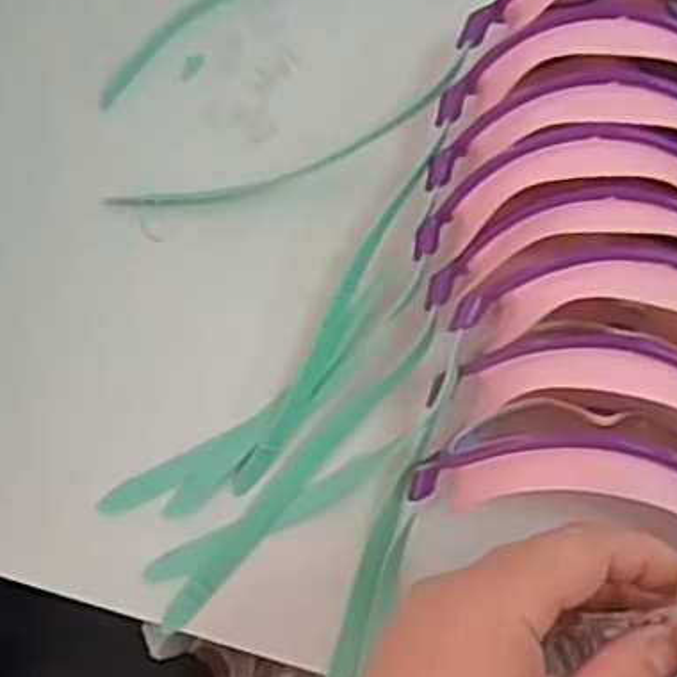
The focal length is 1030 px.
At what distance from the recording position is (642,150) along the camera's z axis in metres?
0.452

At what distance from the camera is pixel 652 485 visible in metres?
0.447

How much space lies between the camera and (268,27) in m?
0.531

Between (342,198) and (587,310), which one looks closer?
(587,310)

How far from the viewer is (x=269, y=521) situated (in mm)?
489

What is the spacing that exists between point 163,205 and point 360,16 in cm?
14.0

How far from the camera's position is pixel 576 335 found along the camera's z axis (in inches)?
17.93

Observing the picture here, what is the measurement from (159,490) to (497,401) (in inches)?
6.54

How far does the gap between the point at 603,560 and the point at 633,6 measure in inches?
10.91

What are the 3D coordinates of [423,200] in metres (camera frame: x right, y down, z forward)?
(0.040, -0.065, 0.483)

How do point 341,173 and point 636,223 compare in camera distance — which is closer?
point 636,223

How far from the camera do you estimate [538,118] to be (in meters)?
0.469

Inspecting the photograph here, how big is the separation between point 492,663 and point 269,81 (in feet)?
1.130

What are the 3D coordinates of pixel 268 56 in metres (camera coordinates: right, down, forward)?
(-0.036, -0.144, 0.530)

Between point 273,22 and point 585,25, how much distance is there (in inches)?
6.27

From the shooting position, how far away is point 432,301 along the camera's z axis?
0.476 meters

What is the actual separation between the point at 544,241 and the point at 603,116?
6.5cm

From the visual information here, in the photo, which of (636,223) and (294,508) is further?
(294,508)

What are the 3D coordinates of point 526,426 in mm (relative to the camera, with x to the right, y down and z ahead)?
(86, 40, 466)

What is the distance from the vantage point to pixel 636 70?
18.20 inches

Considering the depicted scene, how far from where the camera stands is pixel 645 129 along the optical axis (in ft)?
1.499
